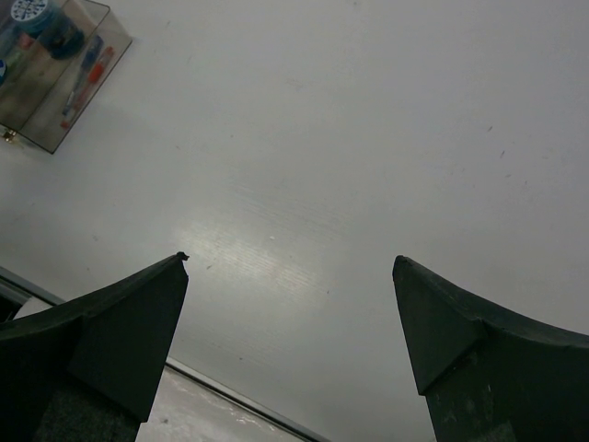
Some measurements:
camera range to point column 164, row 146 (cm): 50
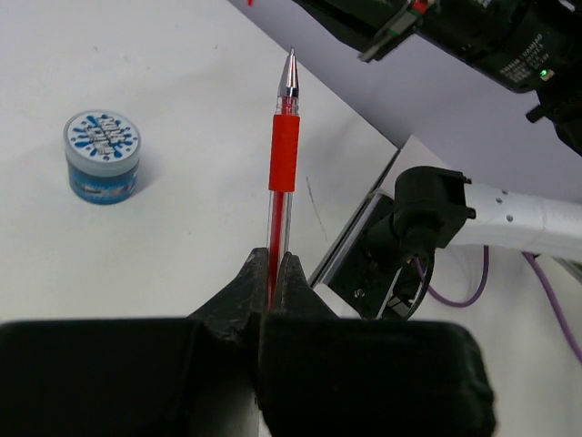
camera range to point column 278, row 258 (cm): 15
